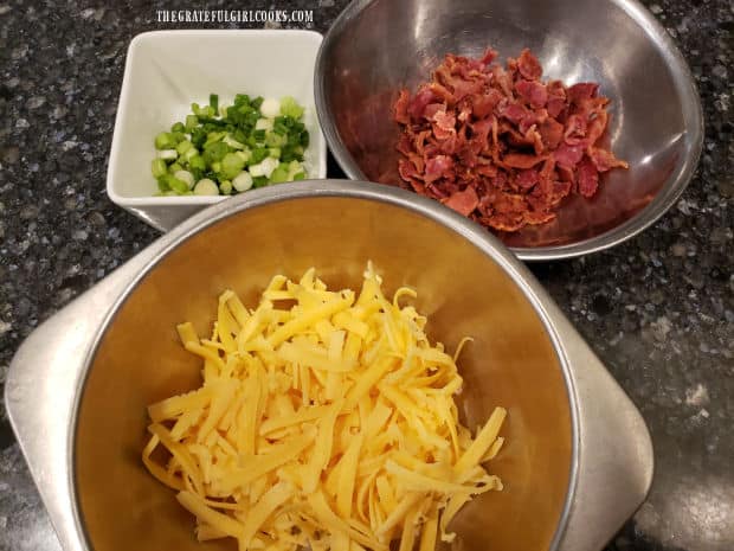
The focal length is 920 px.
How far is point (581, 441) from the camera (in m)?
0.323
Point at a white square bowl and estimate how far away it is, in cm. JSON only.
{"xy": [192, 82], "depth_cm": 48.2}
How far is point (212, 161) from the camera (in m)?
0.455
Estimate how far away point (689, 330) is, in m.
0.432
